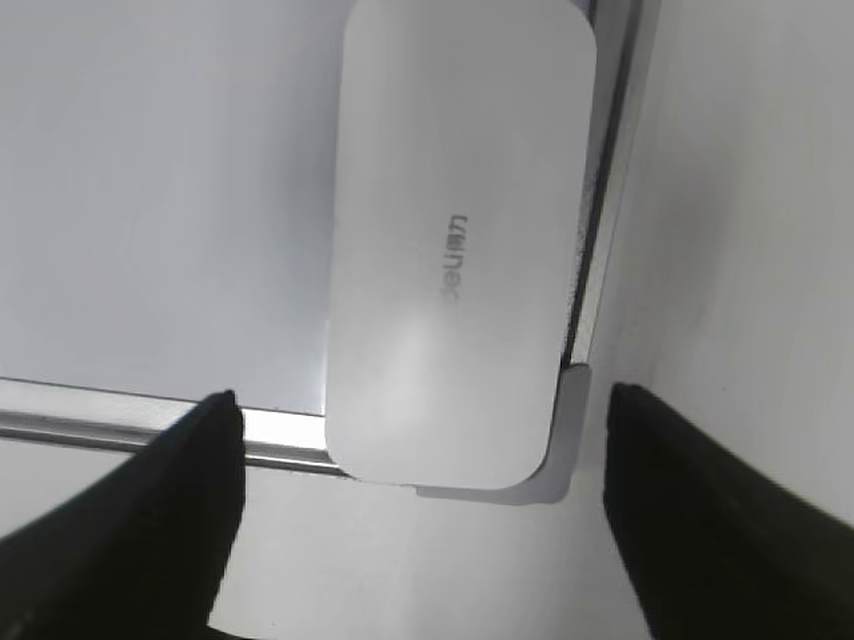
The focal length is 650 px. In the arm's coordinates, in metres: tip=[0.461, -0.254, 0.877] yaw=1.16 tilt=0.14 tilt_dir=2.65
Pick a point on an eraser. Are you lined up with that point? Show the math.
Eraser: pixel (454, 242)
Where the gripper would land: (415, 301)
Error right in the image ≈ 0.012 m
Error up in the image ≈ 0.018 m
Image right, in the arm's axes = (cos(yaw), sin(yaw)) = (cos(1.16), sin(1.16)) = (0.399, 0.917)
Image up, in the arm's axes = (-sin(yaw), cos(yaw)) = (-0.917, 0.399)
Move = error right × image right + error up × image up = 0.012 × (0.399, 0.917) + 0.018 × (-0.917, 0.399) = (-0.012, 0.018) m
Target = tip + move = (0.461, -0.254) + (-0.012, 0.018) = (0.449, -0.236) m
Distance to move = √((-0.012)² + 0.018²) = 0.022 m
Lined up (within 0.02 m)? 0.022 ≥ 0.02, so no
